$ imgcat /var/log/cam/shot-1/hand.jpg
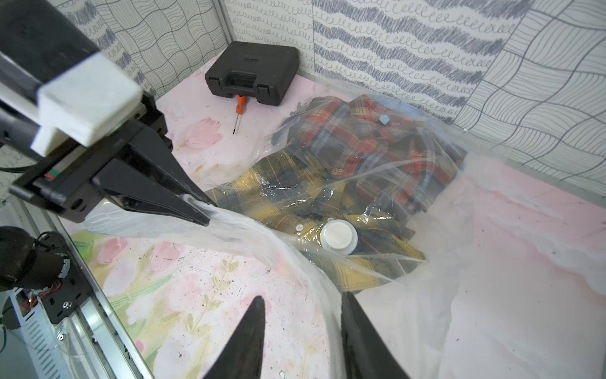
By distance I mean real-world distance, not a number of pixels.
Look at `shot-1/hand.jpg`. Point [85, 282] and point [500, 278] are 779 mm apart.
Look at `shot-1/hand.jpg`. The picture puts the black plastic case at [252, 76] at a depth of 593 mm.
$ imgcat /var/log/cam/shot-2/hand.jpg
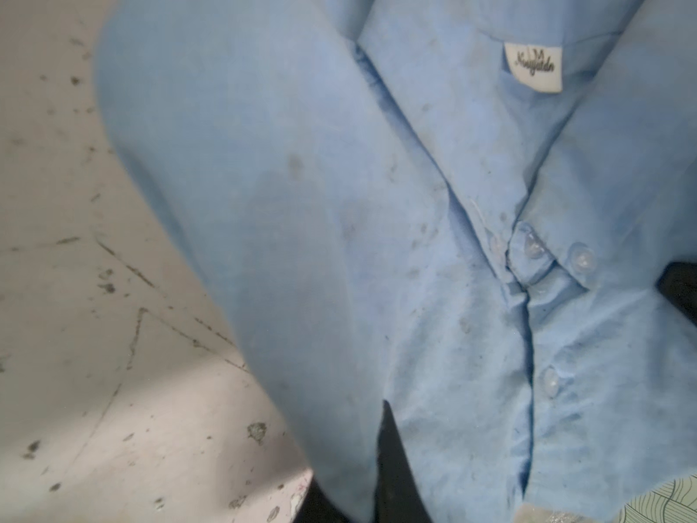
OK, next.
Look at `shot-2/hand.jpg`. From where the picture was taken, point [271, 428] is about 126 mm away.
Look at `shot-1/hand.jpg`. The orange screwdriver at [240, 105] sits 611 mm from the camera.
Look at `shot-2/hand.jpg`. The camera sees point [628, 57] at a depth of 112 mm.
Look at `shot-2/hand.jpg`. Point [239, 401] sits 117 mm from the camera.
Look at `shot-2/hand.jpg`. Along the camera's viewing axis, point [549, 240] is 127 mm out.
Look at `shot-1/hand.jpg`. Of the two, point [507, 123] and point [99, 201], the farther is point [507, 123].
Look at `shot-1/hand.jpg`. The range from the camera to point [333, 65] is 615 mm.
